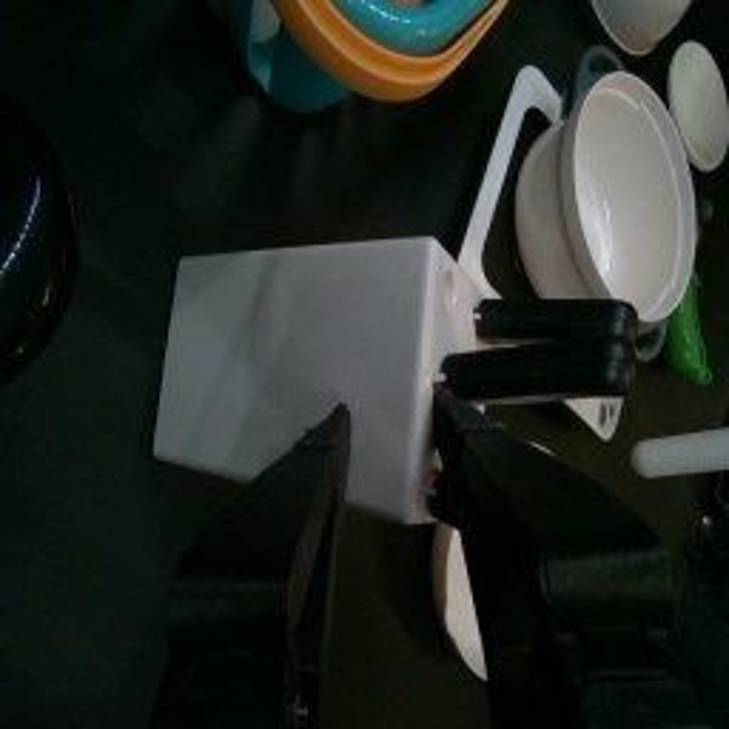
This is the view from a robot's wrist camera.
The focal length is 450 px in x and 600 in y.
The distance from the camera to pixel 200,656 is 69 mm.
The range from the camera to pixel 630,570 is 71 mm.
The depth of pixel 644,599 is 71 mm.
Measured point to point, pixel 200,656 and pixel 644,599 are 71 mm apart.
